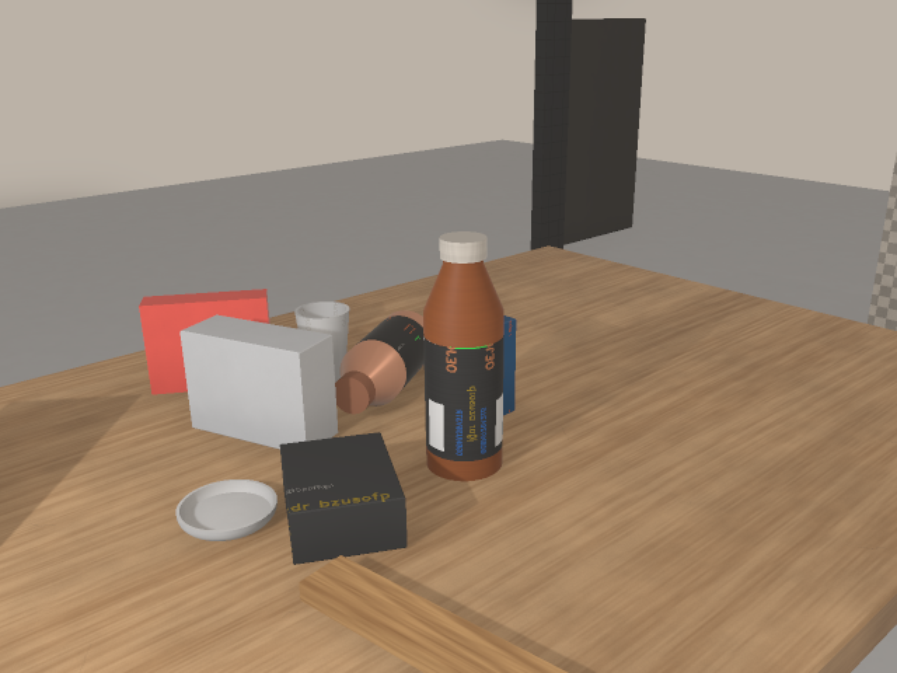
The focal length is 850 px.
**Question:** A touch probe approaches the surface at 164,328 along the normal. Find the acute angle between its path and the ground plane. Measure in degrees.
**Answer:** 0

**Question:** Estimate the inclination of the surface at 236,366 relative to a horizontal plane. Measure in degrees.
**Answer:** 90

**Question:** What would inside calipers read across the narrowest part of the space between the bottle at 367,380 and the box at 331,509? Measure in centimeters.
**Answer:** 7.2

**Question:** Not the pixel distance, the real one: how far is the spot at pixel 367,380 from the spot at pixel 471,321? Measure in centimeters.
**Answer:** 13.8

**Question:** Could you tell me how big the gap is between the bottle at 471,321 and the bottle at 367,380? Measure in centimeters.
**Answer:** 6.0

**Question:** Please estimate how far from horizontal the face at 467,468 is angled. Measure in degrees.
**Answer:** 90

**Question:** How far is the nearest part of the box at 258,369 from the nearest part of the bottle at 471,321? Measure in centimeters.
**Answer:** 7.8

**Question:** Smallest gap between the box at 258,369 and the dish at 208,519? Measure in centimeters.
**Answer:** 5.5

